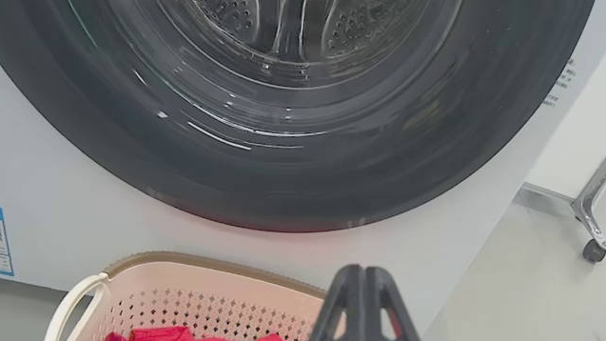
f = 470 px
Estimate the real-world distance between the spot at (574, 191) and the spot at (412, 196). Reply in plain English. About 97.5 centimeters, straight-line.
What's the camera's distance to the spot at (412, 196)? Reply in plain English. The depth is 44.0 centimeters.
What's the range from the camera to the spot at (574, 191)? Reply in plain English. Close to 118.2 centimeters.
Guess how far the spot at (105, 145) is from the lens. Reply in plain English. Close to 44.1 centimeters.
